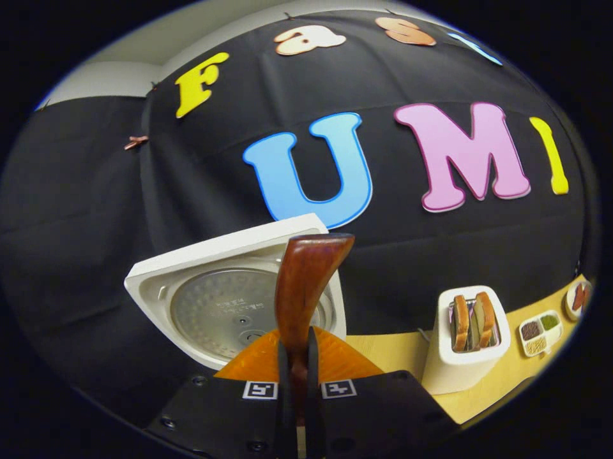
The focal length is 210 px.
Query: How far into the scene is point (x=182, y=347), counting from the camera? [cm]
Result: 19.5
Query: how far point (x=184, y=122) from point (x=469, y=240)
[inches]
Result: 37.3
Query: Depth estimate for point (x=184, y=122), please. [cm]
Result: 51.5
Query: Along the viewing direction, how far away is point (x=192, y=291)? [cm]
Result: 18.8
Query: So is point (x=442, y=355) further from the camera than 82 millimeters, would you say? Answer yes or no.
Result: yes
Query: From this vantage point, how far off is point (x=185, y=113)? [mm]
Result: 507
